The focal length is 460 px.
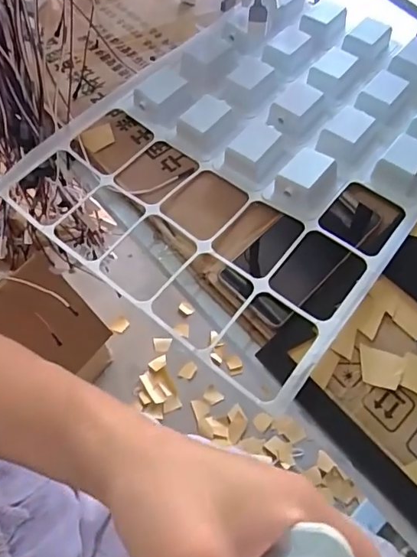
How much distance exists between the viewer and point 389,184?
46.2 centimetres

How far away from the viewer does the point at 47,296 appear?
610 mm

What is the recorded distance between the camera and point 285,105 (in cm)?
49.1

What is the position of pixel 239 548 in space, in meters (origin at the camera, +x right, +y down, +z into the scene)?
(0.012, 0.099, 0.182)

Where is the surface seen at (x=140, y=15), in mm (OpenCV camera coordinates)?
(-97, -370, 609)

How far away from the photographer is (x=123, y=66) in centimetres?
56.1

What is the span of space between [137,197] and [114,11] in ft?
1.06

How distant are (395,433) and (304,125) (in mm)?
318

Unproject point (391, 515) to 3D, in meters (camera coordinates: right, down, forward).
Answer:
(0.138, 0.177, 0.363)

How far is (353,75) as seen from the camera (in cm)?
52.9

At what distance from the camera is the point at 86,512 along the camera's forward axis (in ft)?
1.17

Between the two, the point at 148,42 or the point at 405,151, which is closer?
the point at 405,151

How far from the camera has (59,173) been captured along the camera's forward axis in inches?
21.41

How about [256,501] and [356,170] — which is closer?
[256,501]

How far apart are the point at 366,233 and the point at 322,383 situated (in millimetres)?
152

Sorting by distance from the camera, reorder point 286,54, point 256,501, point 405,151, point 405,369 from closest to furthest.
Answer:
point 256,501, point 405,369, point 405,151, point 286,54

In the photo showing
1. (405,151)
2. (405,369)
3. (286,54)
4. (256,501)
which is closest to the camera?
(256,501)

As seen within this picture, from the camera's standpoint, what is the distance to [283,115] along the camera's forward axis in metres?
0.49

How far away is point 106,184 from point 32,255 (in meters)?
0.20

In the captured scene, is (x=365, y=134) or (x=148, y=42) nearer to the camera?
(x=365, y=134)

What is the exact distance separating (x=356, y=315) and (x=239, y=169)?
19.0 cm

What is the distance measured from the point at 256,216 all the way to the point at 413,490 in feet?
0.88

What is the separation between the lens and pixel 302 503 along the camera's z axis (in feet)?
0.64
